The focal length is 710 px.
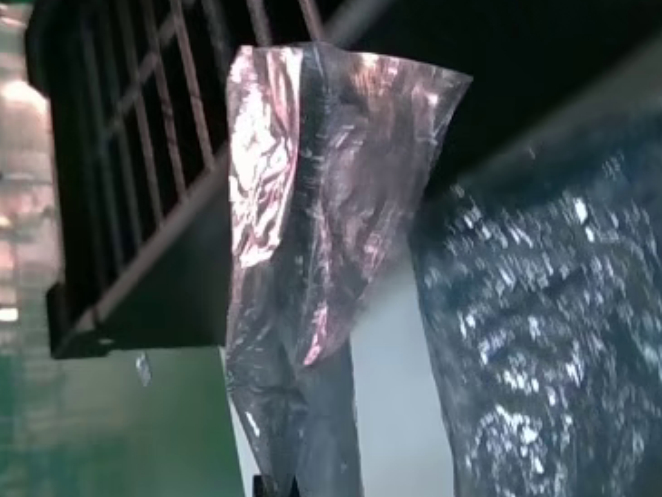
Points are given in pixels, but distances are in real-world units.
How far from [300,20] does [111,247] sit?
260 mm

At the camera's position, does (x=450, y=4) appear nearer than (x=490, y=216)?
Yes

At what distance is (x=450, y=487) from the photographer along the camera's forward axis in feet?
1.391

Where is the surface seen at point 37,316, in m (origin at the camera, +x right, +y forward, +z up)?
(-1.766, 4.118, -0.411)

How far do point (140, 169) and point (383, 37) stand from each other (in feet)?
0.920

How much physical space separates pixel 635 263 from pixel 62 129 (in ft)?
1.540

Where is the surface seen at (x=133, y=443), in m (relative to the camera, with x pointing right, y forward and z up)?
(-0.857, 3.019, -0.846)

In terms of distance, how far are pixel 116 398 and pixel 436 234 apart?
3.037m

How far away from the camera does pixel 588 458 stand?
0.335 meters

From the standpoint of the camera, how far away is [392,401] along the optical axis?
46.5 centimetres

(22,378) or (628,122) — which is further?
(22,378)

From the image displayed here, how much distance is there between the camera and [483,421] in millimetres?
381

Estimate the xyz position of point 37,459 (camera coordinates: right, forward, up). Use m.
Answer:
(-1.753, 4.090, -1.266)

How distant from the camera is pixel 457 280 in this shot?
1.310 feet

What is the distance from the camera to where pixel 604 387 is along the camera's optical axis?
1.081ft

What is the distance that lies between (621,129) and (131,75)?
0.344 m

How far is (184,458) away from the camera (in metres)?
2.683

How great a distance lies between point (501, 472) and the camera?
37.1 centimetres

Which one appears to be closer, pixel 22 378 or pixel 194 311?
pixel 194 311

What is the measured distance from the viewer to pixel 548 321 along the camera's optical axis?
1.156 ft

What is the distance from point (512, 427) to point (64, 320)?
35.1 cm

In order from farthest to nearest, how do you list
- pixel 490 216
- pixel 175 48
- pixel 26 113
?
pixel 26 113 > pixel 175 48 > pixel 490 216

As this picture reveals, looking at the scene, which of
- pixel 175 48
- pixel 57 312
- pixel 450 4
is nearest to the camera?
pixel 450 4
